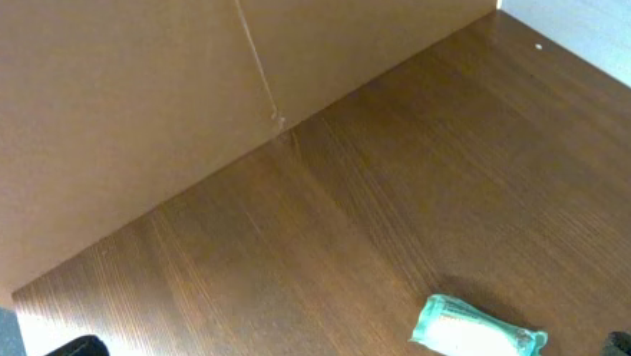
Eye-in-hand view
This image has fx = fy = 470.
Q1. What is the distance between the camera and the spot at (0, 217)?
A1. 534 millimeters.

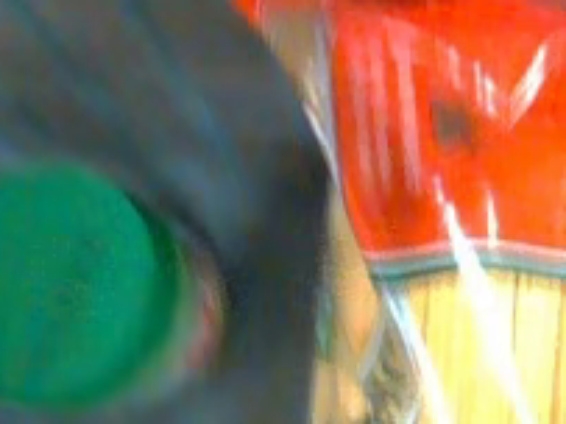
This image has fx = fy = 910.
Q2. What is the distance between the camera and the spot at (12, 185)?
A2. 257 millimeters.

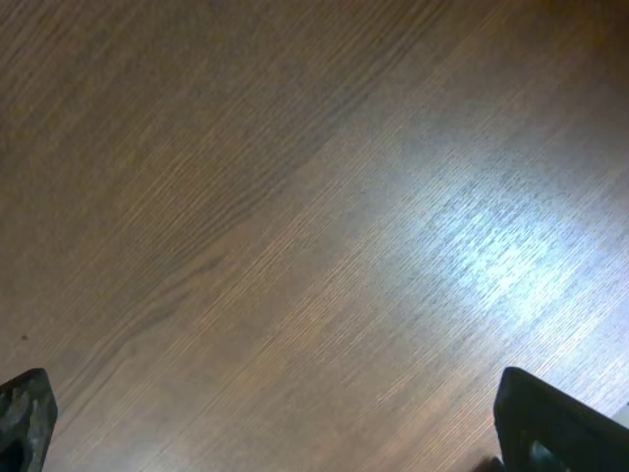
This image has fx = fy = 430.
Q3. What is the distance between the camera and the spot at (571, 235)?
A3. 363 millimeters.

